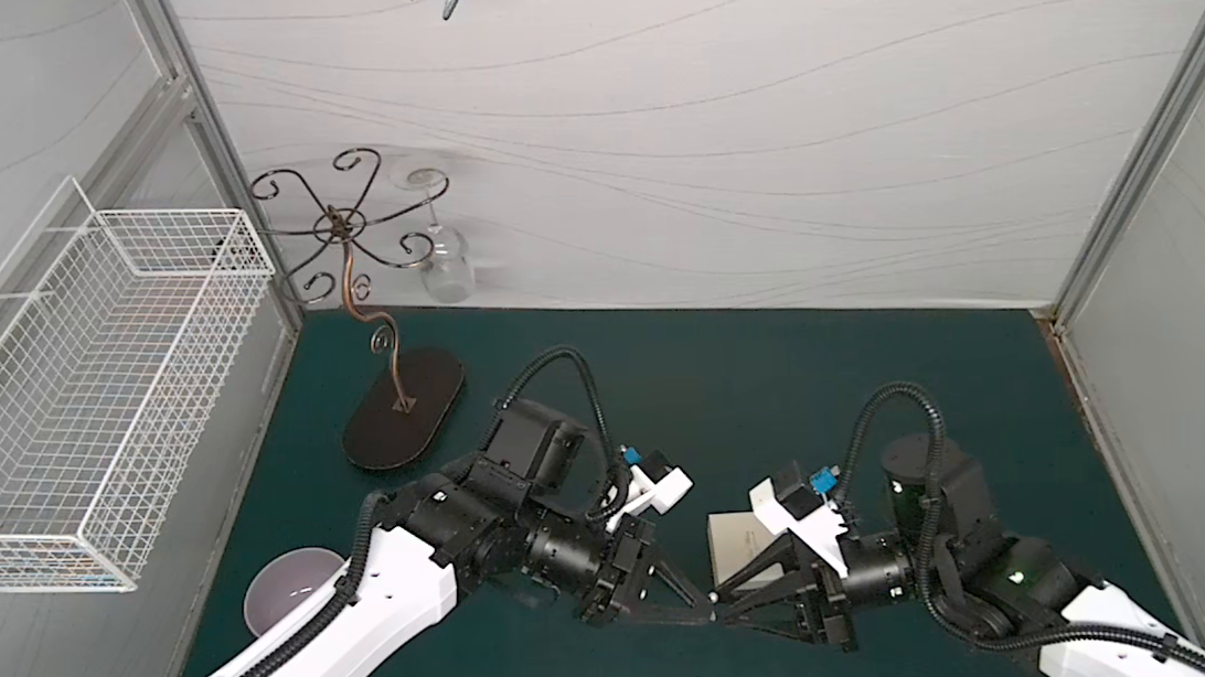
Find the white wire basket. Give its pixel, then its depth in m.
(42, 447), 0.692 m
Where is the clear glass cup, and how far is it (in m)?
(446, 266), 1.041 m
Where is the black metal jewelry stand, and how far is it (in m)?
(384, 436), 1.073 m
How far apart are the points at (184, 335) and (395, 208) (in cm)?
29.2
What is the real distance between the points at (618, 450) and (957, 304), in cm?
79.2
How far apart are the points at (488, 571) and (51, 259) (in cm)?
51.6
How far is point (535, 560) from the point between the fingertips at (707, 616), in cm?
14.7
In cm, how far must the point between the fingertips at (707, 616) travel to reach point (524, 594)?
15.0
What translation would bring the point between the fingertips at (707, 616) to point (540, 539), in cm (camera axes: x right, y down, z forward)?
-13.1, -6.8, -3.0
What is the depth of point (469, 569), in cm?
54.4
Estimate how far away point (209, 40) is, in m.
0.930
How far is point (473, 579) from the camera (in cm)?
55.9
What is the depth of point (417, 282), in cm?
100.4
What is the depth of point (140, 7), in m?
0.869
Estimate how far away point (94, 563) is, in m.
0.571
